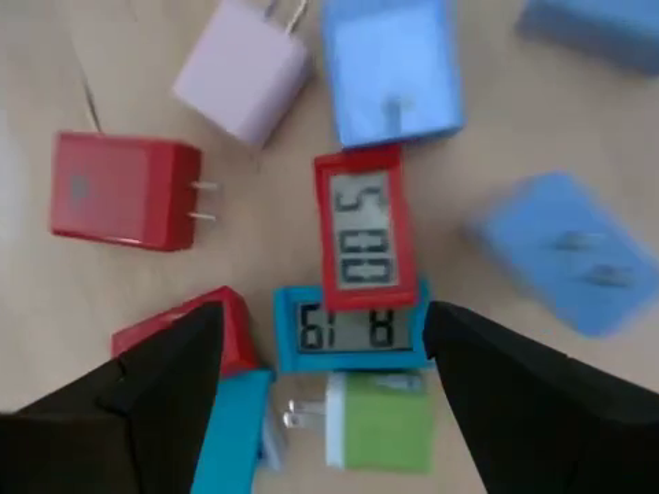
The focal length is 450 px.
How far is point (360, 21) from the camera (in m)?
0.156
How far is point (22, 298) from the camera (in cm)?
21.9
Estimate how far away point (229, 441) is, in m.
0.176
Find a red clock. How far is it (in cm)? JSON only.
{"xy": [370, 280], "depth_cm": 16.4}
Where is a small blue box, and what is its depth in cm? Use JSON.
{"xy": [651, 34], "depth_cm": 14.7}
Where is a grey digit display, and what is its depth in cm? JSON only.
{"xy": [364, 247], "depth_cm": 16.6}
